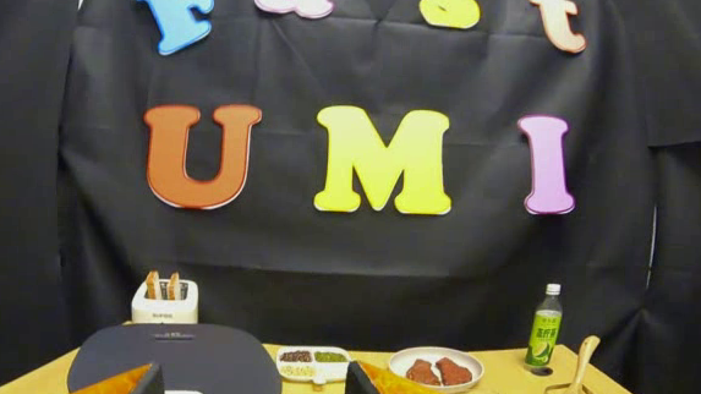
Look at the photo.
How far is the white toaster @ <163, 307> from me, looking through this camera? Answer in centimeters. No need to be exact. approximately 59 cm
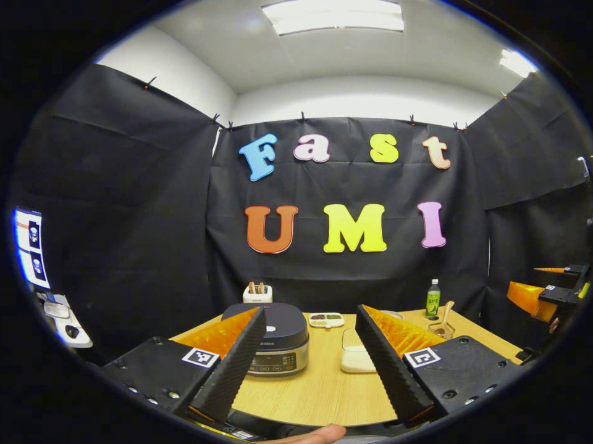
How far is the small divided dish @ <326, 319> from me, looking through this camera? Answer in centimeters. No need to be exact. approximately 77 cm
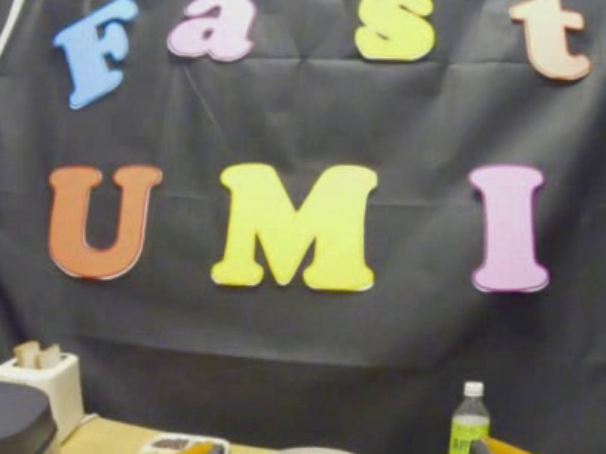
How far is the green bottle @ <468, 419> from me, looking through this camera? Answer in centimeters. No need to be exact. approximately 69 cm
